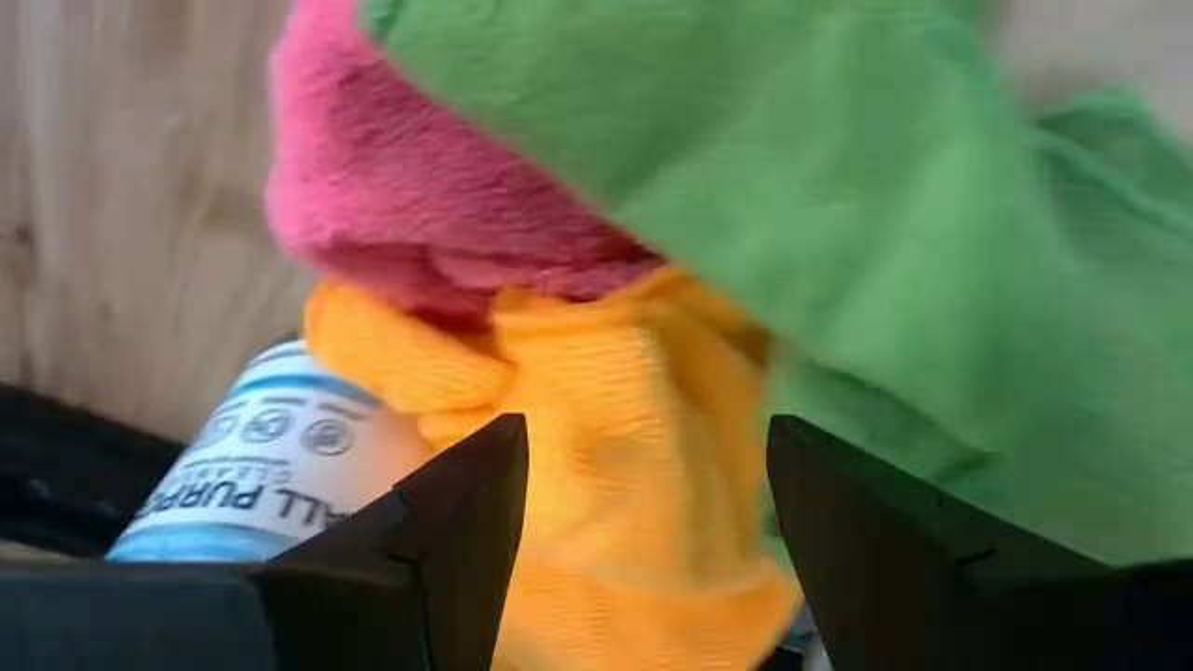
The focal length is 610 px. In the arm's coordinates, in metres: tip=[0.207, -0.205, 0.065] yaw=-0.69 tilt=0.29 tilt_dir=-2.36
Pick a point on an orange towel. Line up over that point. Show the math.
Orange towel: at (625, 558)
Going straight down, the gripper lands at: (653, 386)
Gap right in the image: about -0.004 m
Gap up in the image: about -0.041 m
Image right, in the arm's axes = (cos(yaw), sin(yaw)) = (cos(-0.69), sin(-0.69)) = (0.771, -0.637)
Image up, in the arm's axes = (-sin(yaw), cos(yaw)) = (0.637, 0.771)
Move = gap right * image right + gap up * image up = -0.004 * (0.771, -0.637) + (-0.041) * (0.637, 0.771) = (-0.029, -0.029) m
New position = tip + move = (0.207, -0.205) + (-0.029, -0.029) = (0.178, -0.234) m
Length of the move = sqrt((-0.029)^2 + (-0.029)^2) = 0.041 m
Lined up to begin with (within 0.02 m)? 0.041 >= 0.02, so no
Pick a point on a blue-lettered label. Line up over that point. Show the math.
Blue-lettered label: at (252, 492)
Going straight down, the gripper lands at: (653, 386)
Gap right in the image: about -0.093 m
Gap up in the image: about -0.032 m
Image right, in the arm's axes = (cos(yaw), sin(yaw)) = (cos(-0.69), sin(-0.69)) = (0.771, -0.637)
Image up, in the arm's axes = (-sin(yaw), cos(yaw)) = (0.637, 0.771)
Move = gap right * image right + gap up * image up = -0.093 * (0.771, -0.637) + (-0.032) * (0.637, 0.771) = (-0.092, 0.035) m
New position = tip + move = (0.207, -0.205) + (-0.092, 0.035) = (0.115, -0.170) m
Length of the move = sqrt((-0.092)^2 + 0.035^2) = 0.098 m
Lined up to begin with (within 0.02 m)? 0.098 >= 0.02, so no
